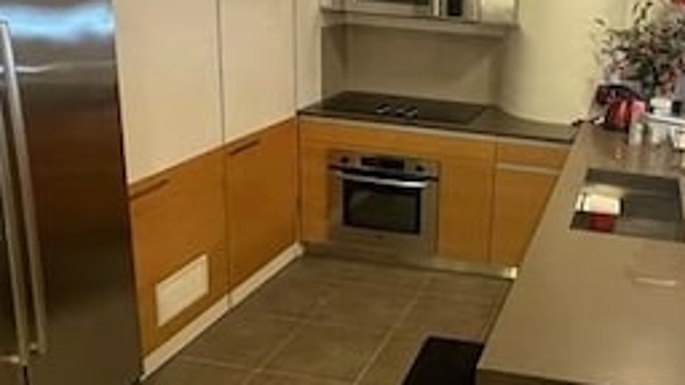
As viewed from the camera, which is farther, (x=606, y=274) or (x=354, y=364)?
(x=354, y=364)

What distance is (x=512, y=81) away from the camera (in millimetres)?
4070

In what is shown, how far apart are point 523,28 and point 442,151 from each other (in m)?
0.84

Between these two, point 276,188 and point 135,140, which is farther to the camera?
point 276,188

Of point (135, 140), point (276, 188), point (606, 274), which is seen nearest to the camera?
point (606, 274)

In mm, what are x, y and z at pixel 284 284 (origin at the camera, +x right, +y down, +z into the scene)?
(-255, 483, 4142)

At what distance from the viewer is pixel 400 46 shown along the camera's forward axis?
4.49 meters

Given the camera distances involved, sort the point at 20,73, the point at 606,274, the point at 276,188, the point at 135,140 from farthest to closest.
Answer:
the point at 276,188
the point at 135,140
the point at 20,73
the point at 606,274

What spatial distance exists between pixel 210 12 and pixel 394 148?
123 centimetres

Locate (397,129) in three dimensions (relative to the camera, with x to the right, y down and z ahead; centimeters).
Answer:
(32, -35, 398)

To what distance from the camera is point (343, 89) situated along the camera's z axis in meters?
4.68

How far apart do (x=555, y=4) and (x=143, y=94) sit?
2.12 metres

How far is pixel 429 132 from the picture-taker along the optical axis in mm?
3903

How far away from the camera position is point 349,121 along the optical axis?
13.4 feet

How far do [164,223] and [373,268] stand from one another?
138cm

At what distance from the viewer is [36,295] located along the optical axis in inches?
102

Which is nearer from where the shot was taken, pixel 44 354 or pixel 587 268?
pixel 587 268

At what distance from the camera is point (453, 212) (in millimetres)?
3996

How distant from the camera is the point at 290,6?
3.93m

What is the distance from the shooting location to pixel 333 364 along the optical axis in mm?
3357

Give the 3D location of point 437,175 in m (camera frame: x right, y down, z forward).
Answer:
(0.54, -0.10, 3.97)

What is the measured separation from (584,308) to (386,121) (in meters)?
2.49

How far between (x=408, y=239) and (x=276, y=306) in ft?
2.58
